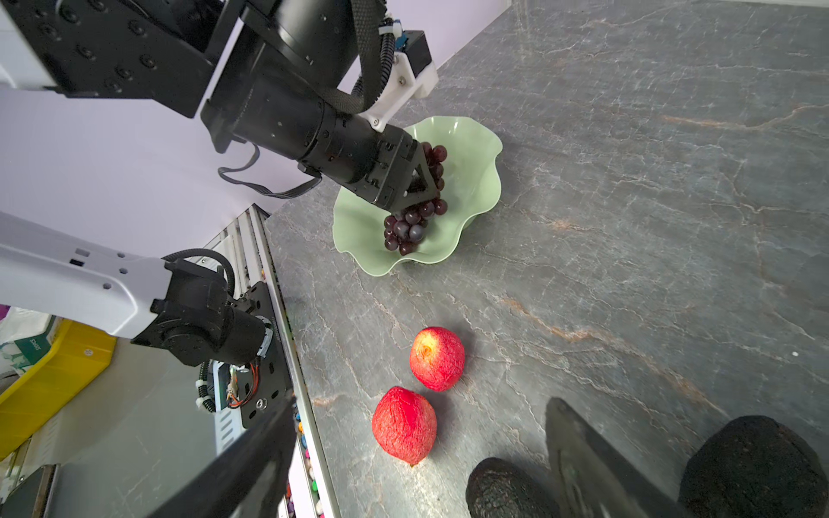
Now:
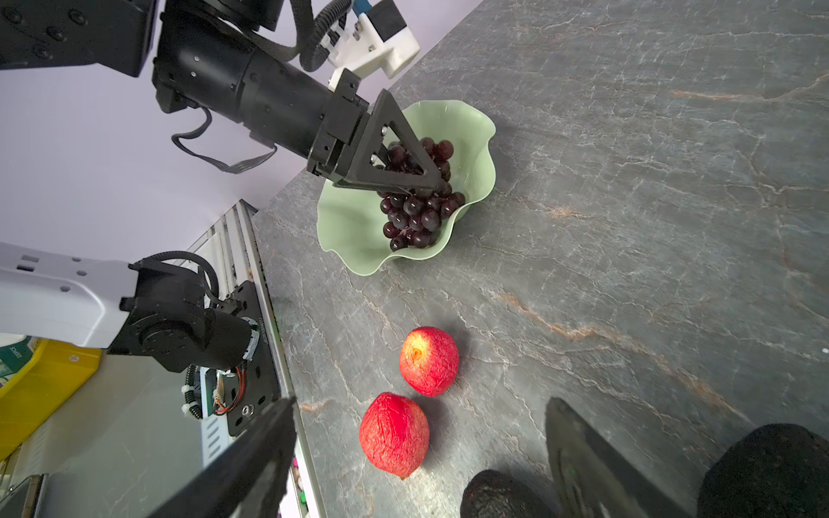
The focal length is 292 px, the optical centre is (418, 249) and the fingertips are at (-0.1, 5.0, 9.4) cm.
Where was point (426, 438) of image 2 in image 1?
[434, 429]
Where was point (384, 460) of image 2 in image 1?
[396, 447]
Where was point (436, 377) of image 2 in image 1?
[444, 372]
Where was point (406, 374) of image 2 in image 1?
[417, 369]
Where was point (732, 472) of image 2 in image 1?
[709, 457]
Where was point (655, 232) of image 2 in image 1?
[646, 244]
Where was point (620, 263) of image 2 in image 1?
[614, 272]
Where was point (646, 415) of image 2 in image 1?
[635, 410]
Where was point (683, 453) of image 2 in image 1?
[668, 444]
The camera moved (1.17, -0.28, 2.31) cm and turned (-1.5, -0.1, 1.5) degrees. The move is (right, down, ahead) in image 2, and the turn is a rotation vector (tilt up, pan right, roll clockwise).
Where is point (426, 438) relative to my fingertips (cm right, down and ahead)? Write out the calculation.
Match in image 1: (434, 429)
Lens distortion: small
Corrected for the turn = (434, 429) rotated by (1.5, 0.1, -1.5) degrees = (439, 418)
Shift in y = 418 − 438 = -20 px
Pixels from centre = 418 − 249 = 169 px
Depth = (focal length × move down − pixels from centre × move ahead) ÷ shift = (292 × (-0.28) − 169 × 2.31) ÷ (-20) = (-81.76 − 390.39) ÷ (-20) = -472.15 ÷ (-20) = 23.6 cm
Right of the camera ≈ 0.7 cm
Down from the camera ≈ 14.4 cm
From the fingertips = (right, down, depth) − fingertips = (0.7, 14.4, 23.6) − (-0.1, 5.0, 9.4) = (0.8, 9.4, 14.2) cm
Between the fingers? no
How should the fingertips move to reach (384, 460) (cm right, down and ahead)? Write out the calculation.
Match in image 1: (396, 447)
Lens distortion: small
Corrected for the turn = (396, 447) rotated by (1.5, 0.1, -1.5) degrees = (402, 437)
Shift in y = 437 − 460 = -23 px
Pixels from centre = 437 − 249 = 188 px
Depth = (focal length × move down − pixels from centre × move ahead) ÷ shift = (292 × (-0.28) − 188 × 2.31) ÷ (-23) = (-81.76 − 434.28) ÷ (-23) = -516.04 ÷ (-23) = 22.4 cm
Right of the camera ≈ -2.6 cm
Down from the camera ≈ 15.3 cm
From the fingertips = (right, down, depth) − fingertips = (-2.6, 15.3, 22.4) − (-0.1, 5.0, 9.4) = (-2.5, 10.3, 13.0) cm
Between the fingers? no
